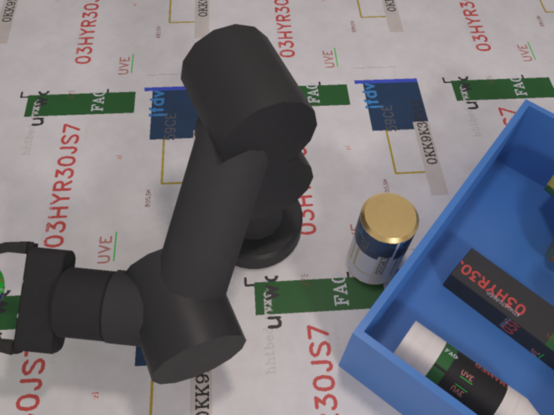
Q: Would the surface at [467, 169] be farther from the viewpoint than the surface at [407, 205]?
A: yes
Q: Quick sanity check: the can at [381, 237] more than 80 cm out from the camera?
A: no
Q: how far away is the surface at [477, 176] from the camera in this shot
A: 64.3 cm
